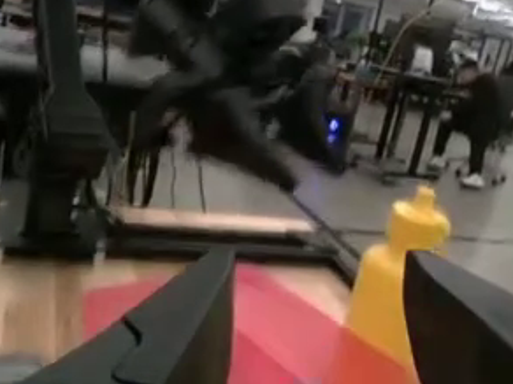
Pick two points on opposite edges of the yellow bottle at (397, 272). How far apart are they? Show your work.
Physical size ≈ 13.8 cm
Opposite edges: (376, 347), (423, 187)
Size in pixels = √((423 - 376)² + (347 - 187)²) = 167 px
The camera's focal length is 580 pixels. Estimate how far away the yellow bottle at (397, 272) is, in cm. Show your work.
Depth = focal length · physical size / size in pixels = 580 · 13.8 / 167 = 47.9 cm
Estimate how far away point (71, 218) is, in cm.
65.4
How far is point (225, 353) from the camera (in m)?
0.09
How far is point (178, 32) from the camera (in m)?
0.43
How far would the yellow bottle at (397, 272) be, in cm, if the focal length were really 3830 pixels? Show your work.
Depth = focal length · physical size / size in pixels = 3830 · 13.8 / 167 = 316.5 cm
